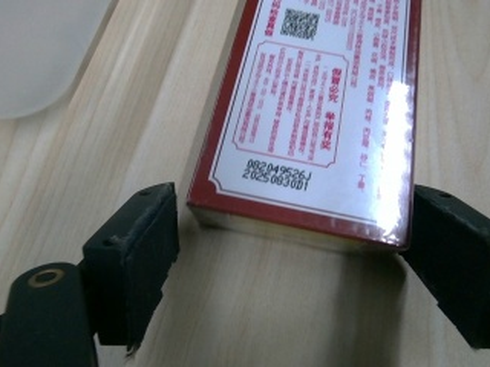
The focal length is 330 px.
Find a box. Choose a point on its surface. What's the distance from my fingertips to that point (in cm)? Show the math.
Where the fingertips would meet: pixel (288, 205), depth ≈ 11.4 cm
Box: pixel (303, 170), depth ≈ 9.1 cm
Ahead = object depth − fingertip depth = 9.1 − 11.4 = -2.3 cm
Right of the fingertips ≈ 0.2 cm
Down from the fingertips ≈ -1.1 cm
Straight-line distance = √(ahead² + right² + down²) = √((-2.3)² + 0.2² + (-1.1)²) = 2.6 cm
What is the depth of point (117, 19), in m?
0.136
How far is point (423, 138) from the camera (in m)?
0.123
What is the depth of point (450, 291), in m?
0.074
